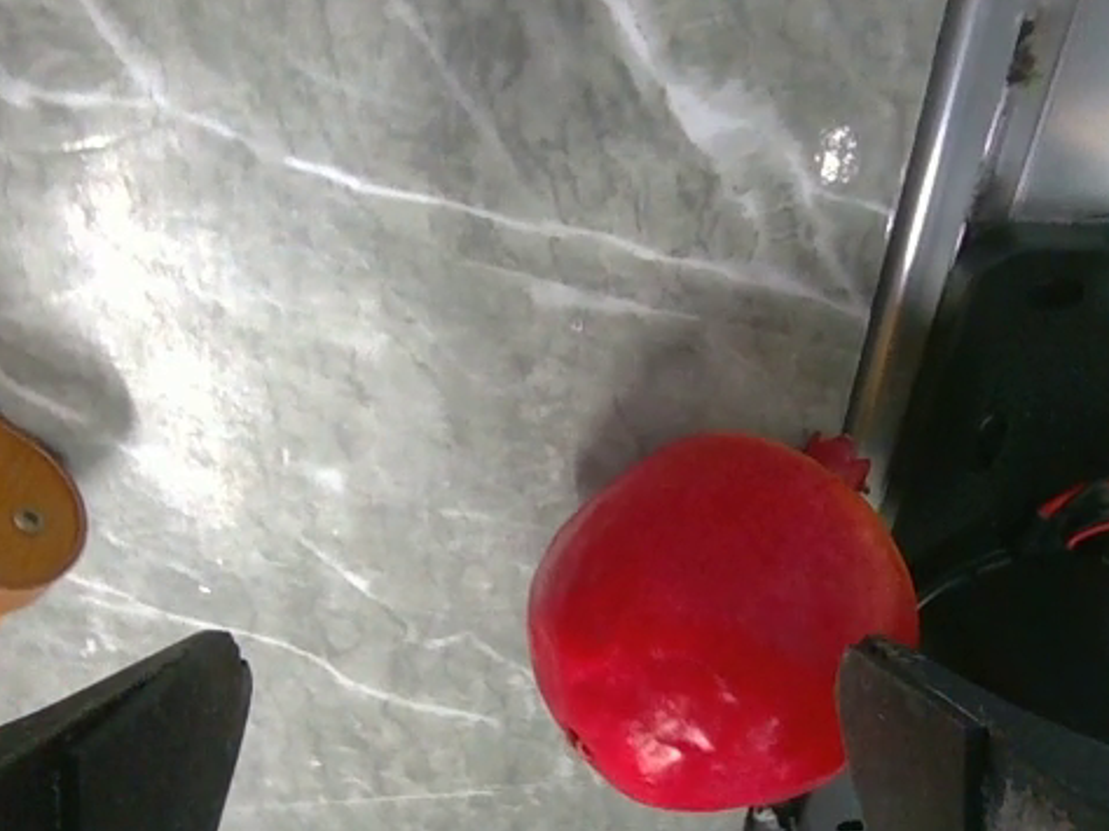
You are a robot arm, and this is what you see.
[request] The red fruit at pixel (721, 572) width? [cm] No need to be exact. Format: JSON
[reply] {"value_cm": 7}
